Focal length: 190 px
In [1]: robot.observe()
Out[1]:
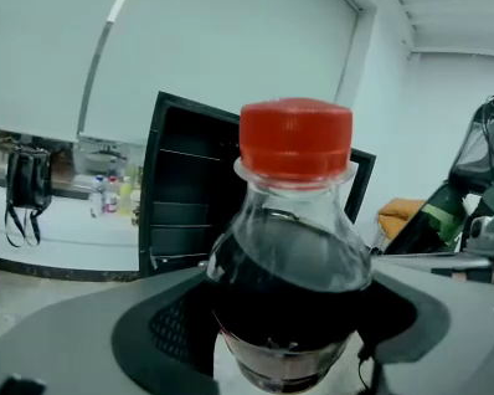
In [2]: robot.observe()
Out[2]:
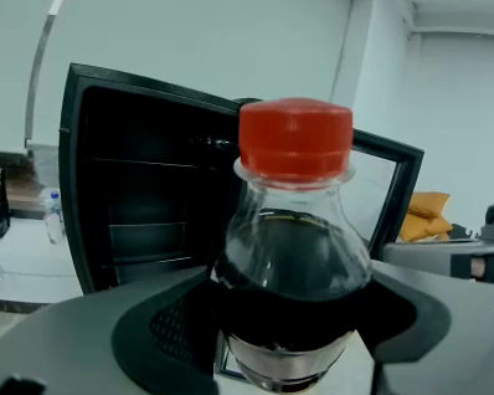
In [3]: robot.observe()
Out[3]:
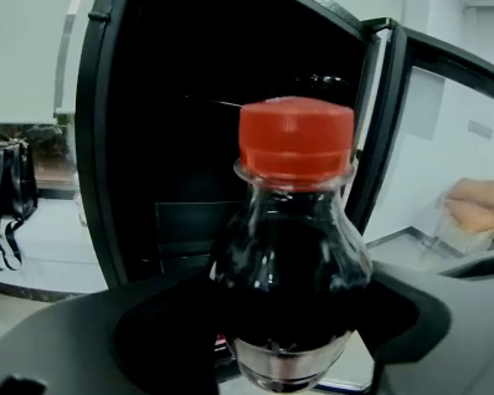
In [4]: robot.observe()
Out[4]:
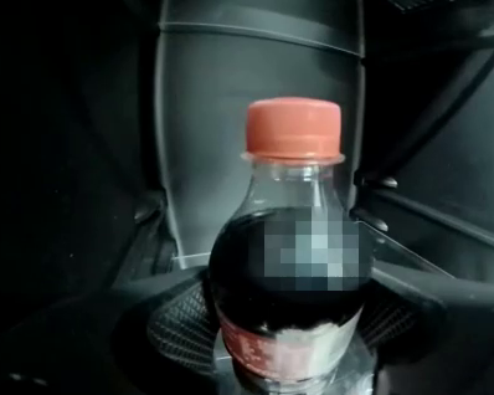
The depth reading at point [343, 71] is 0.2 metres.
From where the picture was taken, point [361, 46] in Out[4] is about 0.2 metres away.
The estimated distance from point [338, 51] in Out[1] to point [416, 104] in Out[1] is 1.2 metres.
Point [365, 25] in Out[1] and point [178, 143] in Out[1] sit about 1.9 metres from each other.
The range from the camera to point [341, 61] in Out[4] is 0.2 metres.
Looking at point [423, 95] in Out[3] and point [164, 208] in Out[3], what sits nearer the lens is point [423, 95] in Out[3].
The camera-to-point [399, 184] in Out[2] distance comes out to 0.3 metres.
